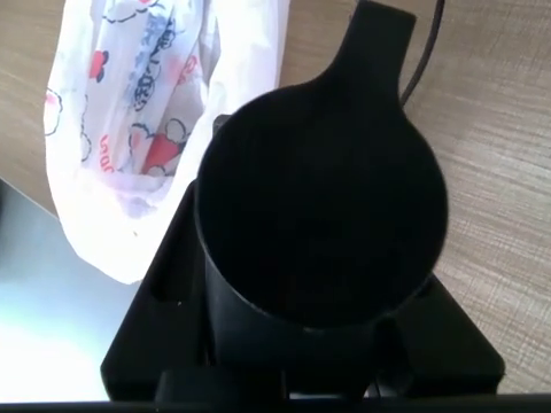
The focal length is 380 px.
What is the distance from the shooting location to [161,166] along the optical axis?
13.69 inches

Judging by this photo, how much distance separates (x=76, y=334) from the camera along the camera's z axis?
1358 millimetres

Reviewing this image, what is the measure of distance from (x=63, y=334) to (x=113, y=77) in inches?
54.33

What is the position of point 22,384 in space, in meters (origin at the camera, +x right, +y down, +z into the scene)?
(-1.053, 0.746, 1.456)

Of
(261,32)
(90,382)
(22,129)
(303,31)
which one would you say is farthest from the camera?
(90,382)

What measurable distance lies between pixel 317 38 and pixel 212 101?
0.363 feet

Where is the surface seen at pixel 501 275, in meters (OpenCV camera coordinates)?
(0.134, 0.042, 0.237)

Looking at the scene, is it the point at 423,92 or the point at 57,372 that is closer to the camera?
the point at 423,92

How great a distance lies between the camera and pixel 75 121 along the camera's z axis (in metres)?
0.331

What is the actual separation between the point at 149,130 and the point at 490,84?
0.280m

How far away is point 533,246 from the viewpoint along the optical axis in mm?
233

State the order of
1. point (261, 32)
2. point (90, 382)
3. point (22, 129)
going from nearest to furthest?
point (261, 32) → point (22, 129) → point (90, 382)

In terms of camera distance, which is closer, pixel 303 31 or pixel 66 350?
pixel 303 31

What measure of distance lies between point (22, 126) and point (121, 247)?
0.320 m

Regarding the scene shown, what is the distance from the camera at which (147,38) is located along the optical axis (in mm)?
353

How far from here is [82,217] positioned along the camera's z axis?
276mm

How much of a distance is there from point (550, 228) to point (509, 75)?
0.097 metres

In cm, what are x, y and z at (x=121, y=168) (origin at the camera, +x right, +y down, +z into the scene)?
(-15.0, -3.8, 35.0)

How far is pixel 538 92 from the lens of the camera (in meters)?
0.239

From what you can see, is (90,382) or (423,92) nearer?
(423,92)

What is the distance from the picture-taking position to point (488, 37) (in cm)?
25.2

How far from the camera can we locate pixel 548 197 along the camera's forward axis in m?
0.232

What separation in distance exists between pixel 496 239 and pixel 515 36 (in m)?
0.127
